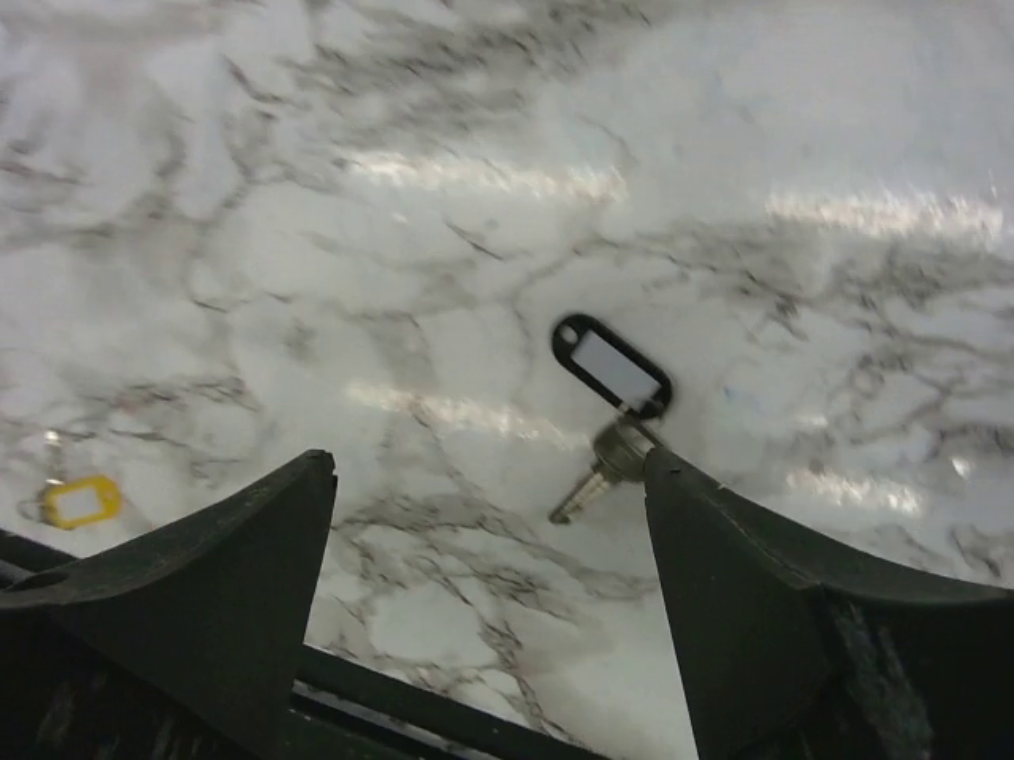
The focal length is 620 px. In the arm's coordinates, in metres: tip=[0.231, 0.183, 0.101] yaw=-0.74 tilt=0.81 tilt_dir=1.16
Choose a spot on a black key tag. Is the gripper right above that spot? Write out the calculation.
Black key tag: at (590, 349)
Going straight down, the gripper lands at: (569, 410)
Offset right in the picture ≈ 0.008 m
Offset up in the picture ≈ 0.022 m
Picture right, in the arm's axes = (cos(yaw), sin(yaw)) = (cos(-0.74), sin(-0.74)) = (0.738, -0.674)
Picture up, in the arm's axes = (-sin(yaw), cos(yaw)) = (0.674, 0.738)
Move = offset right · picture right + offset up · picture up = 0.008 · (0.738, -0.674) + 0.022 · (0.674, 0.738) = (0.021, 0.011) m
New position = tip + move = (0.231, 0.183) + (0.021, 0.011) = (0.252, 0.194) m
Distance to move = √(0.021² + 0.011²) = 0.024 m
Lined up (within 0.02 m)? 0.024 ≥ 0.02, so no
